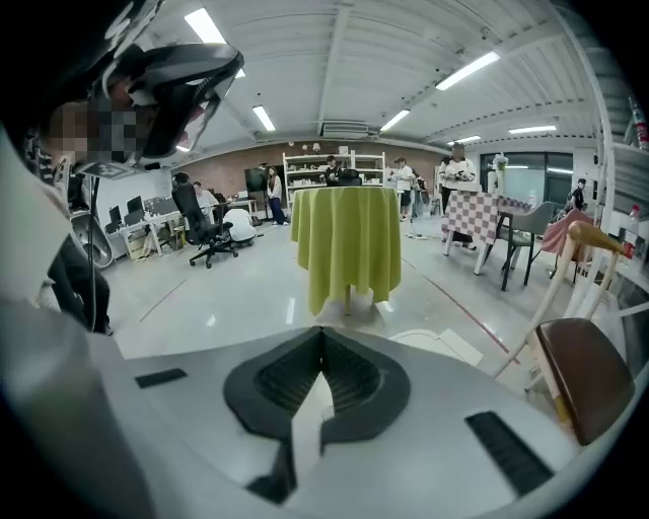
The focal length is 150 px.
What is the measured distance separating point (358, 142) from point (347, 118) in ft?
3.523

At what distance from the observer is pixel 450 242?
4.891ft

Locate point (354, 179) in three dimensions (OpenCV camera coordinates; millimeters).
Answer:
(602, -1465, 2818)

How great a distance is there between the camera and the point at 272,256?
186.5 cm

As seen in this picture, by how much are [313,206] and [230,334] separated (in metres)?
0.867

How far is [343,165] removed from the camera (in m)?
4.385

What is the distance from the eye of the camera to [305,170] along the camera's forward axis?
4.166 m

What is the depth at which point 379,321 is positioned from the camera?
0.816 meters

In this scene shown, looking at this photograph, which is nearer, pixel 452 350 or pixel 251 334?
pixel 452 350

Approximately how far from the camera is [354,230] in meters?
0.669

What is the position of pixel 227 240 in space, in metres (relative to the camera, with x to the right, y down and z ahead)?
(-1.607, -0.222, 2.308)

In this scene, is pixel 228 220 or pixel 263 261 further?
pixel 228 220

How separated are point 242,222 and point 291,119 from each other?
128.18 inches

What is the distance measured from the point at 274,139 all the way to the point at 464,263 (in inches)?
221.30

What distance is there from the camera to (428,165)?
14.778 ft

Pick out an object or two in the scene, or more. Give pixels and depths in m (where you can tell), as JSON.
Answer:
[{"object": "yellow-green cloth", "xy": [348, 237], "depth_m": 0.680}, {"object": "brown seat", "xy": [582, 375]}]

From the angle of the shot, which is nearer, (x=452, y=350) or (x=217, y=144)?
(x=452, y=350)

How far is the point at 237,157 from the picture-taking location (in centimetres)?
423.5
